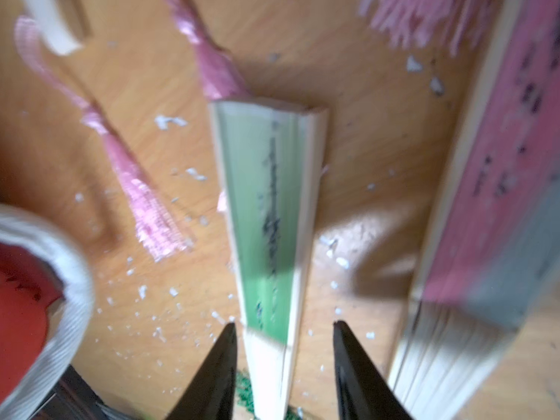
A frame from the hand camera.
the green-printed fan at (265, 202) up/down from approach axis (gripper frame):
0.044 m up
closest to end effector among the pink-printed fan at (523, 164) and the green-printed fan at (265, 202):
The green-printed fan
